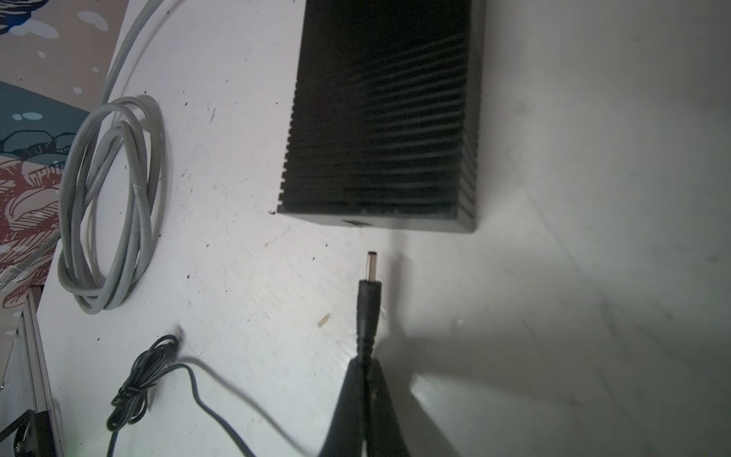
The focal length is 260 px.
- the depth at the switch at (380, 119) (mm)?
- 79 millimetres
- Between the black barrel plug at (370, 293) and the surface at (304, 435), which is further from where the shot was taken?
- the surface at (304, 435)
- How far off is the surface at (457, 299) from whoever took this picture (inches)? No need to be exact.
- 3 inches
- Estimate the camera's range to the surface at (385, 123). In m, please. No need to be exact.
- 0.08 metres
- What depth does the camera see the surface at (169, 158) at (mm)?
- 208 millimetres
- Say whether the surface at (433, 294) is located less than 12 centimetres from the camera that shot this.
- yes
